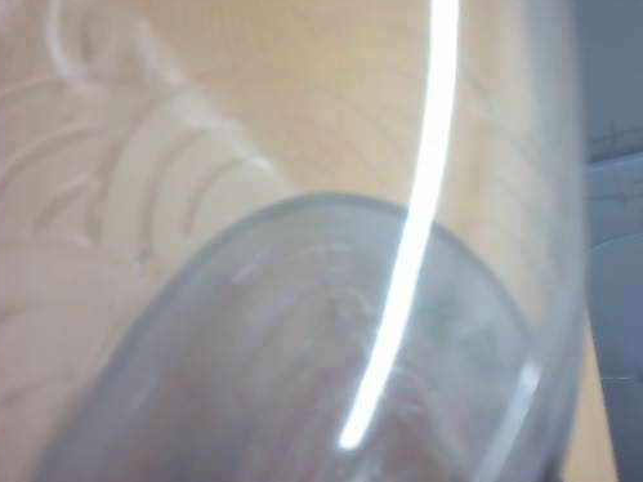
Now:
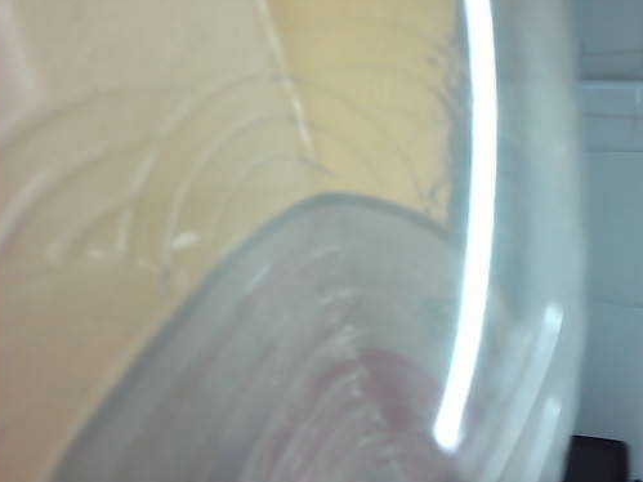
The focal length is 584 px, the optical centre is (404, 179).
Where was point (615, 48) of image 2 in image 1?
out of view
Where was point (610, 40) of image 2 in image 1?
out of view
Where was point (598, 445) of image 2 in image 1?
out of view
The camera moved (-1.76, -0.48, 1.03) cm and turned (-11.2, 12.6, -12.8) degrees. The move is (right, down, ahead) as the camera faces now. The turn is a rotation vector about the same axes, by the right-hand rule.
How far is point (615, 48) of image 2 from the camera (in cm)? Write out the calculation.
In image 1: out of view, so can't triangulate
Estimated depth ≈ 171.6 cm
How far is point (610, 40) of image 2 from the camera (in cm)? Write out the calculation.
In image 1: out of view, so can't triangulate
Estimated depth ≈ 172.0 cm
